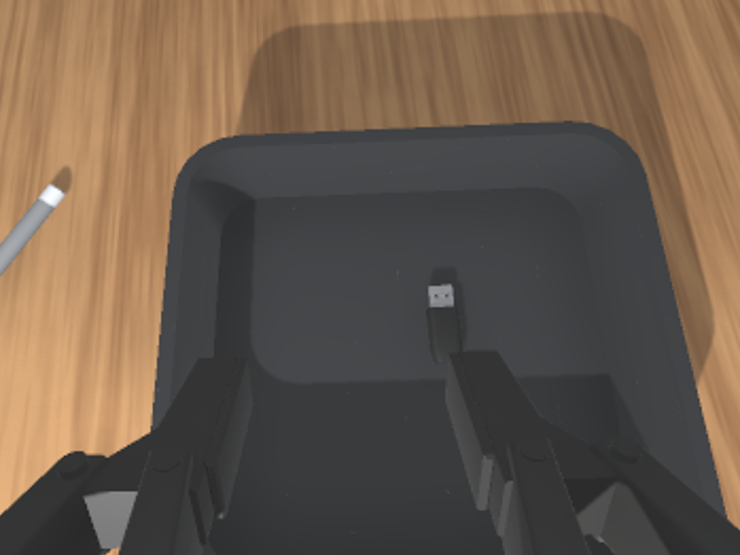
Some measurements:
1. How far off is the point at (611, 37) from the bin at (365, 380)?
26.6 centimetres
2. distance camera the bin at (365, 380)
25.4 centimetres
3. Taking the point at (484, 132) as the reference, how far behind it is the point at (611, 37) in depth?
8.6 centimetres
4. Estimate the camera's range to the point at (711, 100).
30.5 centimetres
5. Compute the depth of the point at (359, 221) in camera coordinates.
27.8 centimetres
